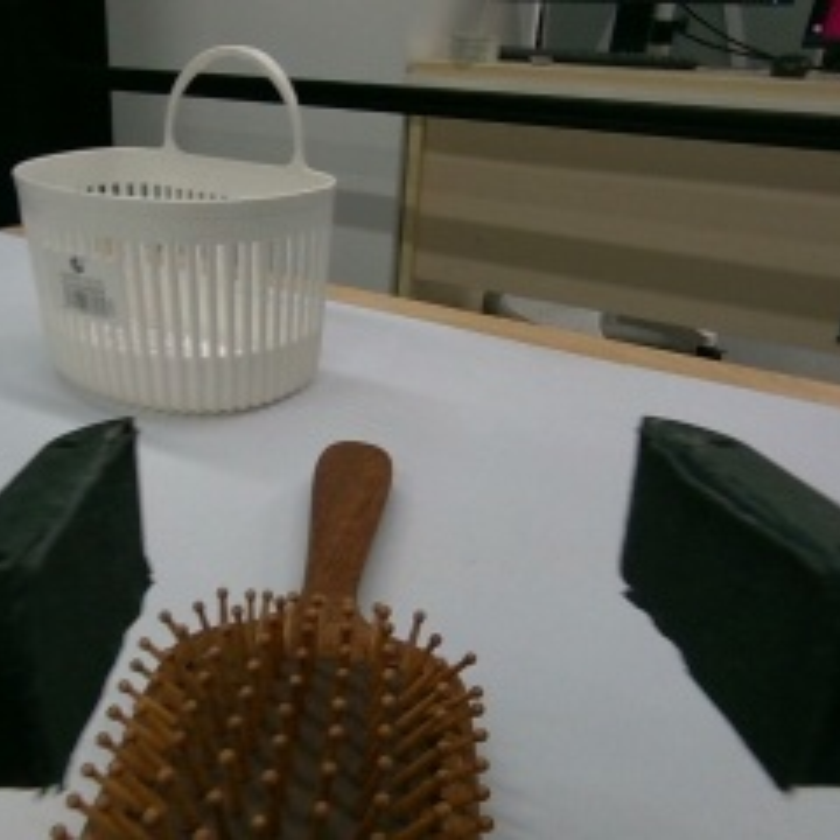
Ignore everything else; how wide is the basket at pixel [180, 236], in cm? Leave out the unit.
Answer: 13.9
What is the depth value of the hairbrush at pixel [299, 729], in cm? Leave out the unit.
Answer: 15.4
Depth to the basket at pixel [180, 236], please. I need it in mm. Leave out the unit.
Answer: 312
